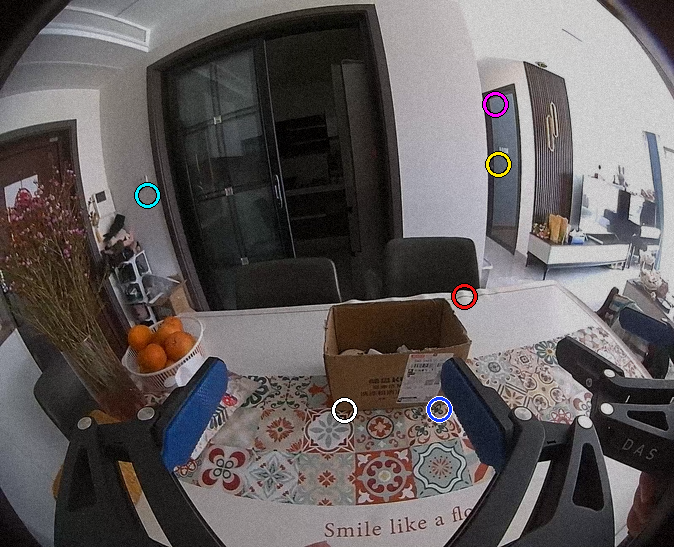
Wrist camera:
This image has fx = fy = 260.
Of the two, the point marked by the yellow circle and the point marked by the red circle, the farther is the point marked by the yellow circle.
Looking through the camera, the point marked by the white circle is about 46.2 centimeters away.
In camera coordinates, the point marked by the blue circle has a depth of 42.8 centimeters.
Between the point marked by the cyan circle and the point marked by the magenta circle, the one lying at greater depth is the point marked by the magenta circle.
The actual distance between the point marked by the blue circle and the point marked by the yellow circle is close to 396.3 centimeters.
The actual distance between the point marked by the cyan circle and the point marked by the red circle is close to 200.7 centimeters.
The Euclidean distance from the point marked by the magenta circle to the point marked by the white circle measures 415.6 centimeters.
